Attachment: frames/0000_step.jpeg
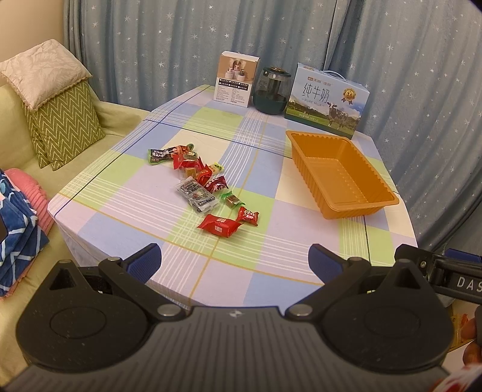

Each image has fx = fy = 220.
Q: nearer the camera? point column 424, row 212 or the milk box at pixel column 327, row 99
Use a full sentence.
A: Of the two, point column 424, row 212 and the milk box at pixel column 327, row 99, the one nearest the camera is the milk box at pixel column 327, row 99.
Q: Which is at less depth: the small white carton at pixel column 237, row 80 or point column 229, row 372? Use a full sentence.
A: Between the small white carton at pixel column 237, row 80 and point column 229, row 372, the one more in the foreground is point column 229, row 372.
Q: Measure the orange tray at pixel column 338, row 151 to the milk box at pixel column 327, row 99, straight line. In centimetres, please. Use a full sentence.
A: Going straight from the orange tray at pixel column 338, row 151 to the milk box at pixel column 327, row 99 covers 22.6 centimeters.
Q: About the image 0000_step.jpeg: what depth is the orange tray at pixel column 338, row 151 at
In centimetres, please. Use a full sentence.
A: Looking through the camera, the orange tray at pixel column 338, row 151 is about 60.6 centimeters away.
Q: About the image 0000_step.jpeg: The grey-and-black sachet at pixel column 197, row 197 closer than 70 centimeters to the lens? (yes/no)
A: Yes.
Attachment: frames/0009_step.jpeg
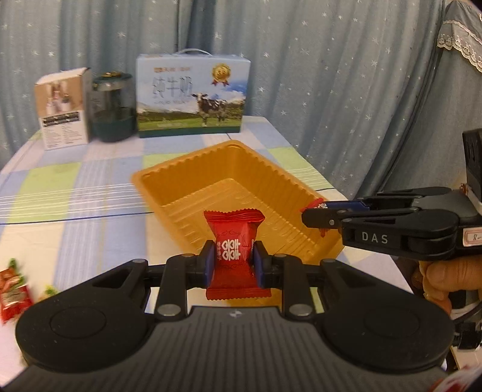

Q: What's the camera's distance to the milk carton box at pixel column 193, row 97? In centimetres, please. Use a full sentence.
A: From the look of it, the milk carton box at pixel column 193, row 97 is 50.8 centimeters from the camera.
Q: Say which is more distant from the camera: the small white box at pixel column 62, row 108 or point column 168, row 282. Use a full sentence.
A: Of the small white box at pixel column 62, row 108 and point column 168, row 282, the more distant from the viewpoint is the small white box at pixel column 62, row 108.
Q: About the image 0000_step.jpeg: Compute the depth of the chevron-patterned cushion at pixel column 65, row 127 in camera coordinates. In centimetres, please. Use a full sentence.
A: Seen from the camera, the chevron-patterned cushion at pixel column 65, row 127 lies at a depth of 84.4 centimeters.
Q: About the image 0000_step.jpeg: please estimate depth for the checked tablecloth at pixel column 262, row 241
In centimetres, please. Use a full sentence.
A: The checked tablecloth at pixel column 262, row 241 is at a depth of 37.7 centimeters.
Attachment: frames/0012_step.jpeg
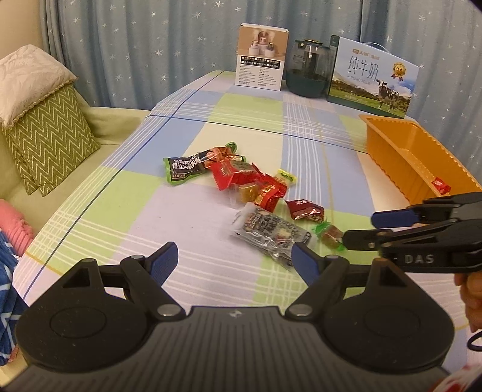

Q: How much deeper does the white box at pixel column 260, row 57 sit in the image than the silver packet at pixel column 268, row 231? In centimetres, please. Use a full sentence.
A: The front-to-back separation from the silver packet at pixel column 268, row 231 back to the white box at pixel column 260, row 57 is 32.6 centimeters.
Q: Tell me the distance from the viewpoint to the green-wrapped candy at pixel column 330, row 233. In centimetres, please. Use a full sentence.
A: The photo places the green-wrapped candy at pixel column 330, row 233 at a depth of 22.5 centimeters.
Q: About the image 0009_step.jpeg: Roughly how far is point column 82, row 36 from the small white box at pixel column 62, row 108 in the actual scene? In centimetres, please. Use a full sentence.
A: A string stretched from point column 82, row 36 to the small white box at pixel column 62, row 108 would measure 28.4 centimeters.
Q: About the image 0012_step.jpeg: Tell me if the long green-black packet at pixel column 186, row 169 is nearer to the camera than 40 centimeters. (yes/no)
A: Yes.
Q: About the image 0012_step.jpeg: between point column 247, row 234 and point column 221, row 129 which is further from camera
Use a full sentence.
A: In terms of distance to the camera, between point column 247, row 234 and point column 221, row 129 the larger belongs to point column 221, row 129.
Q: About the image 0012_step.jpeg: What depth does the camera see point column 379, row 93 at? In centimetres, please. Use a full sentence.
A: The camera sees point column 379, row 93 at a depth of 52.0 centimeters.
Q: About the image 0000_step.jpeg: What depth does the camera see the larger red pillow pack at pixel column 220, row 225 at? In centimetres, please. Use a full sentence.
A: The larger red pillow pack at pixel column 220, row 225 is at a depth of 35.7 centimeters.
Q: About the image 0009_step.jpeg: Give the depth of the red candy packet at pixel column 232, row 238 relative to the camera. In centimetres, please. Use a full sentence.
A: From the lens, the red candy packet at pixel column 232, row 238 is about 14.2 centimeters away.
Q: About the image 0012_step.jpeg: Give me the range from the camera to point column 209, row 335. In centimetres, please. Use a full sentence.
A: The camera sees point column 209, row 335 at a depth of 5.1 centimeters.
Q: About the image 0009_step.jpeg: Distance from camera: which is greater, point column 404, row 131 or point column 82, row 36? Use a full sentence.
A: Comparing point column 82, row 36 and point column 404, row 131, the more distant object is point column 404, row 131.
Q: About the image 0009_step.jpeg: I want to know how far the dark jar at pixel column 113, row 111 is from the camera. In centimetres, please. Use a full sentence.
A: Along the camera's viewing axis, the dark jar at pixel column 113, row 111 is 45.5 centimeters out.
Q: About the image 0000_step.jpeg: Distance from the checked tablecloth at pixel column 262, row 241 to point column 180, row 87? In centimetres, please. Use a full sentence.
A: The distance of point column 180, row 87 from the checked tablecloth at pixel column 262, row 241 is about 97.4 centimeters.
